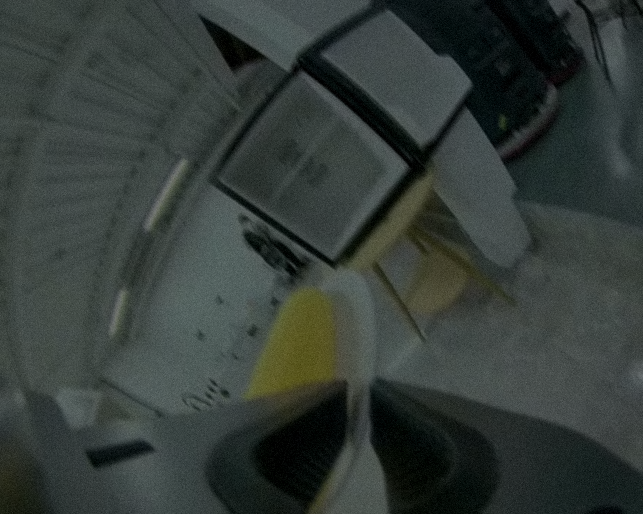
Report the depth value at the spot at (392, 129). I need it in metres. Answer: 0.562 meters.
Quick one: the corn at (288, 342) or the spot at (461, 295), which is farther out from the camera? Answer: The spot at (461, 295).
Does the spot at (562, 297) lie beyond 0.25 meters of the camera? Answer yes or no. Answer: Yes.
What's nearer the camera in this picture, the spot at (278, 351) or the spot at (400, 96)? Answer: The spot at (278, 351).
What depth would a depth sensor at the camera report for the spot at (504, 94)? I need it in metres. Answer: 0.726 meters.
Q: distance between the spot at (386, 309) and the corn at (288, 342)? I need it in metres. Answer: 1.547 meters.
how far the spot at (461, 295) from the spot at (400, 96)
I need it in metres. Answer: 1.013 meters.
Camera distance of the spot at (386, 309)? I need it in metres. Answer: 1.549 meters.
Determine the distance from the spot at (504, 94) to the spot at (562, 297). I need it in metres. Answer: 0.987 meters.
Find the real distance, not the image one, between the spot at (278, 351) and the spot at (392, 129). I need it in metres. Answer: 0.641 meters.
